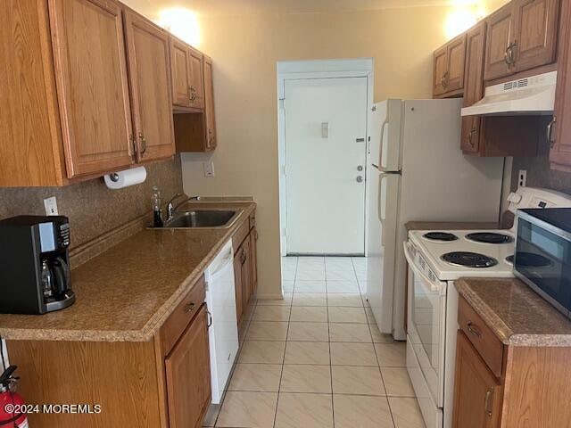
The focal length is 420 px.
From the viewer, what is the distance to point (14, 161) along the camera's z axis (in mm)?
1386

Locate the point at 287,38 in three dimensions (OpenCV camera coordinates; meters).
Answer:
(0.02, -1.41, 3.37)

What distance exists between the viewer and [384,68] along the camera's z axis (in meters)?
3.33

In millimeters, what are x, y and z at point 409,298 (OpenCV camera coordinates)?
(770, 525, 2598)

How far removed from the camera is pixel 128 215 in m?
2.57

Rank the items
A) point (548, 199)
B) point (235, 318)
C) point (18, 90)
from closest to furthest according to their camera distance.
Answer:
point (18, 90) < point (548, 199) < point (235, 318)

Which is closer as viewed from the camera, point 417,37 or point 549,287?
point 549,287

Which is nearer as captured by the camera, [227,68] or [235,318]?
[235,318]

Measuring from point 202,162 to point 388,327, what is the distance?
2020mm

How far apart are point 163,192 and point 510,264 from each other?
237 centimetres

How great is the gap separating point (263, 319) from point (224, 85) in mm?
1970

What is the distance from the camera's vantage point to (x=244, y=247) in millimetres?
3174

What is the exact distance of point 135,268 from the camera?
6.30ft

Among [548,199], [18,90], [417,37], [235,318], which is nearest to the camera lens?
[18,90]

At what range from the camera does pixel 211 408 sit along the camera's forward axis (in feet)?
7.64

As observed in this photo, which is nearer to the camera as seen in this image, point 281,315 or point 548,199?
point 548,199

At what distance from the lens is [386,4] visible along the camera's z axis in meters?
3.11

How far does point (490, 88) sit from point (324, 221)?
9.61 ft

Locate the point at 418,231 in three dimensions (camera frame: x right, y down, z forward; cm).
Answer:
(81, 11, 254)

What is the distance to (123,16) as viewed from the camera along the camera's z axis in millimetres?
1834

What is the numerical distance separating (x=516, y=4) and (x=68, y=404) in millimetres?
2510

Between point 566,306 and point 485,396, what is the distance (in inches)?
16.5

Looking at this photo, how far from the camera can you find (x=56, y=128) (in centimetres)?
137
